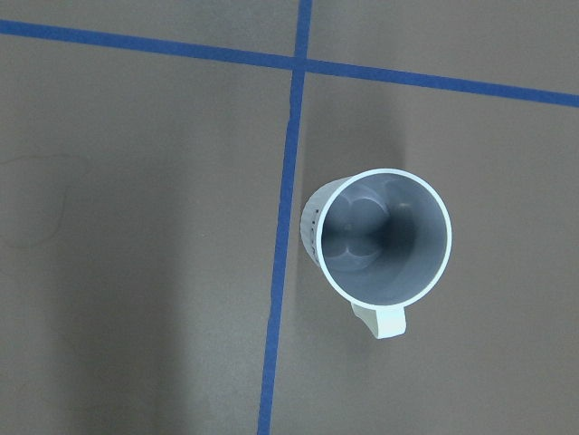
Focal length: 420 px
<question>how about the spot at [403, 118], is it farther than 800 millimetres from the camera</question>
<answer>No</answer>
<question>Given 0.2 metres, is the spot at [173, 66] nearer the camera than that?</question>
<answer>No</answer>
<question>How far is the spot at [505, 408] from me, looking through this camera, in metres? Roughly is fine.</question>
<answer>It's 0.36 metres away.</answer>
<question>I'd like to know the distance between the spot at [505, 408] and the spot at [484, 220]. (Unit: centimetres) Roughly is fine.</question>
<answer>Just about 16 centimetres.</answer>
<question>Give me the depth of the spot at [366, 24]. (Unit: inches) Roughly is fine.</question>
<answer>It's roughly 13 inches from the lens.</answer>
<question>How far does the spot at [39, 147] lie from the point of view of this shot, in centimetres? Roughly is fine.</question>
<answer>Estimated at 31 centimetres.</answer>
